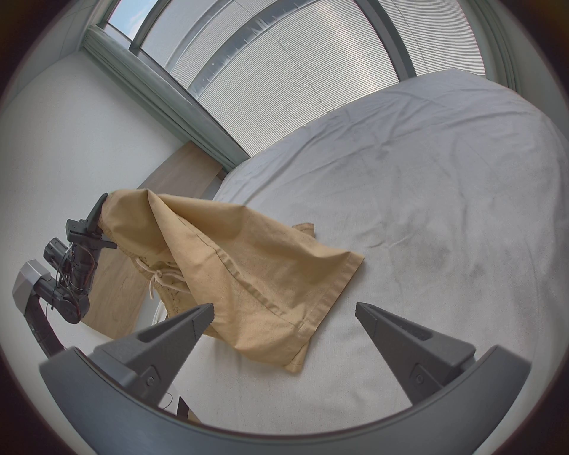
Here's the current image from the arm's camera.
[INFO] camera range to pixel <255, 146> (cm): 123.6
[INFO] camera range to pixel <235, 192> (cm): 84.5
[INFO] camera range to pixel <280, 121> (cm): 104.4
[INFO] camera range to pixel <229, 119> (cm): 106.7
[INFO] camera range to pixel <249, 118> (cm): 104.7
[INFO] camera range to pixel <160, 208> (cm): 17.7
